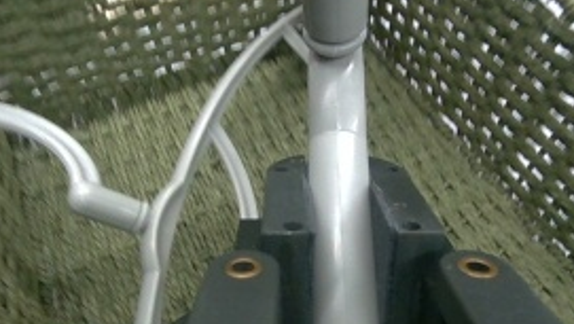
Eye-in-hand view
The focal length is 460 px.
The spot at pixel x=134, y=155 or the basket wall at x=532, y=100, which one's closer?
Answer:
basket wall at x=532, y=100
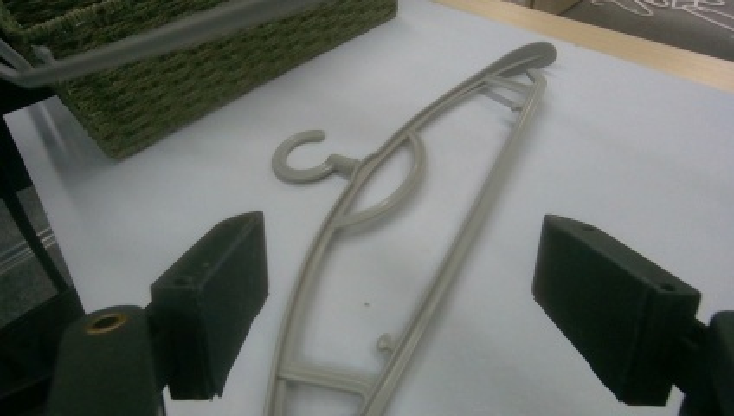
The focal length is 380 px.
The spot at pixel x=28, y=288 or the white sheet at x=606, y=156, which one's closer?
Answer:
white sheet at x=606, y=156
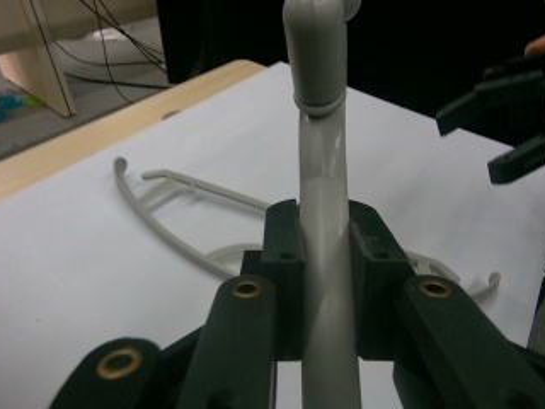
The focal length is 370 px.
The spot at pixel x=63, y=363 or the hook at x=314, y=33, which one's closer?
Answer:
hook at x=314, y=33
